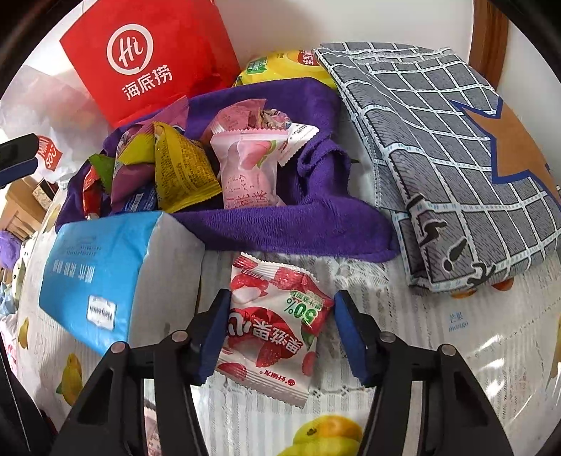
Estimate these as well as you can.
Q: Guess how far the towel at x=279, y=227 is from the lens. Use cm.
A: That's 12.0 cm.
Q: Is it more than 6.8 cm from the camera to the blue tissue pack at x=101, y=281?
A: yes
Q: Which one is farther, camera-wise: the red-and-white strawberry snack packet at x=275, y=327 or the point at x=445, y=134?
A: the point at x=445, y=134
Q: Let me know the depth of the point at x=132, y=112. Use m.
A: Around 0.259 m.
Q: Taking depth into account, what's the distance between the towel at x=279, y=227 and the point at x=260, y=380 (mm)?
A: About 81 mm.
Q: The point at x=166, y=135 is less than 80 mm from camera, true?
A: no
